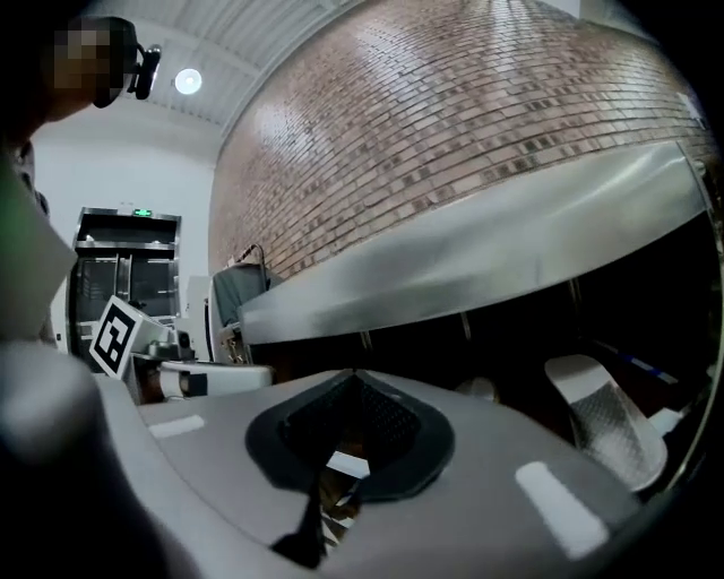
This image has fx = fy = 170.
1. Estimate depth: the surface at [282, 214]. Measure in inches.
43.4in
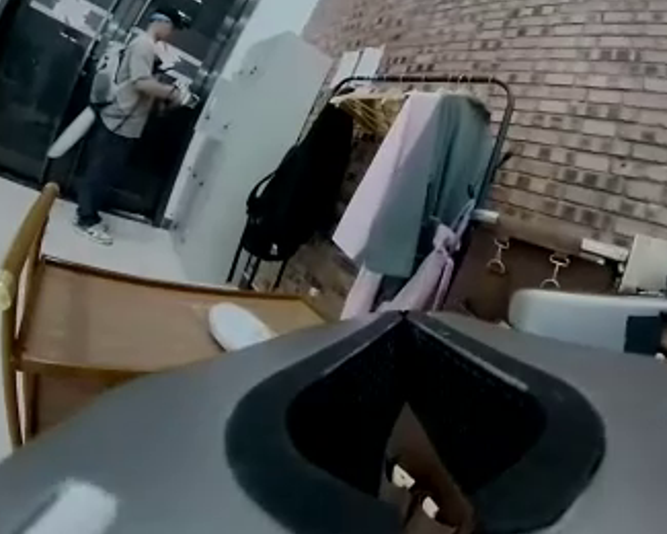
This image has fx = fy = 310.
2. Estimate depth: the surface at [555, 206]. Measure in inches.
33.2in
